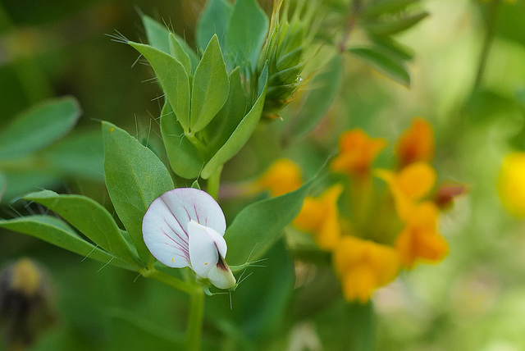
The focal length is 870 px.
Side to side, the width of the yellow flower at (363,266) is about 0.01 m.
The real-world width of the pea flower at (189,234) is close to 0.01 m.
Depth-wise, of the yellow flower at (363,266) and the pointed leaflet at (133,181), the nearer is the pointed leaflet.
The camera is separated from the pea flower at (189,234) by 0.10 m.
